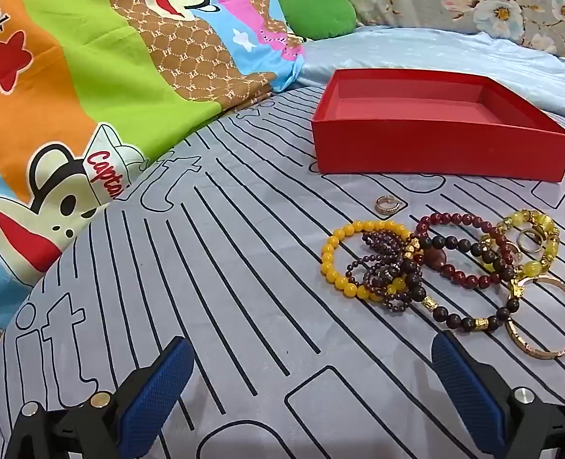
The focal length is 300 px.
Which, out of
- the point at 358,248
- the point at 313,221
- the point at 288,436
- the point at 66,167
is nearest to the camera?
the point at 288,436

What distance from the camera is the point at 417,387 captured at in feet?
0.350

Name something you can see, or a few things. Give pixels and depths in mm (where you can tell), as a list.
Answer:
- dark bead bracelet (464, 308)
- grey bed sheet (238, 312): 161 mm
- red box (440, 149): 204 mm
- colourful cartoon-monkey quilt (46, 96)
- small ring (388, 204)
- yellow bead bracelet (334, 245)

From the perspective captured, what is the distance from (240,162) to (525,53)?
1122 millimetres

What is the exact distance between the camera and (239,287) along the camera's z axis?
0.175 meters

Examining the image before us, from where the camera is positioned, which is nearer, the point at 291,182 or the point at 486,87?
the point at 291,182

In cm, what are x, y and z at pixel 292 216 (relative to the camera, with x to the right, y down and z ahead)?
(0.7, -1.0, 21.5)

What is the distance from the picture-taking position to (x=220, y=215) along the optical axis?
9.20 inches

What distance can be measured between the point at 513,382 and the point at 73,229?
376mm

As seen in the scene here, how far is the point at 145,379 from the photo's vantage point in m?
0.080

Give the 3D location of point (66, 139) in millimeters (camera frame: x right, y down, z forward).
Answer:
(-248, -106, 259)

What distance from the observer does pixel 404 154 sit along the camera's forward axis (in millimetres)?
216

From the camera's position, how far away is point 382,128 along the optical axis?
206 millimetres

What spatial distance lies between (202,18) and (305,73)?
0.748ft

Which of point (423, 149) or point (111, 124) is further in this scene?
point (111, 124)

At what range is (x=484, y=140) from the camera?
0.186m

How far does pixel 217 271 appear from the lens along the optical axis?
7.44 inches

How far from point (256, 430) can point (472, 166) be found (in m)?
0.242
